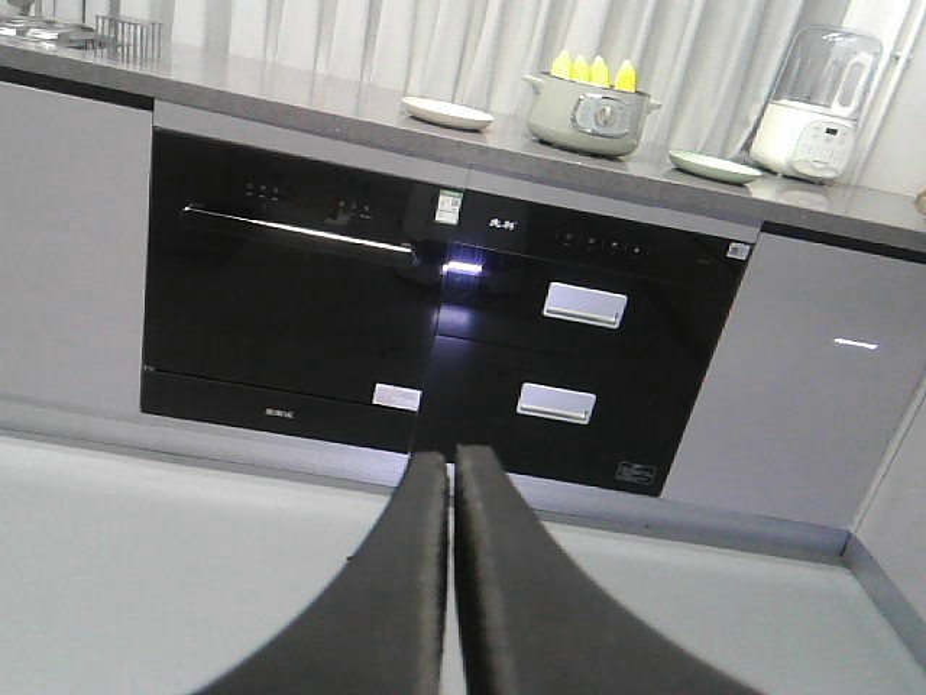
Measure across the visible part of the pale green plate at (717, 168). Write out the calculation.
Actual span ≈ 18.0 cm
Edge pixels: (670, 158), (758, 178)
Span in pixels = √((758 - 670)² + (178 - 158)²) = 90 px
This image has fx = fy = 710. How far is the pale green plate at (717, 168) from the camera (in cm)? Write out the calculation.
Depth = focal length · actual span / span in pixels = 710 · 18.0 / 90 = 142.0 cm
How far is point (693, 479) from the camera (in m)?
1.648
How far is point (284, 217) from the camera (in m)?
1.388
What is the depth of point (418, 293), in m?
1.453
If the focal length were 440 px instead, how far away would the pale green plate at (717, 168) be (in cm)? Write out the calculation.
Depth = focal length · actual span / span in pixels = 440 · 18.0 / 90 = 88.0 cm
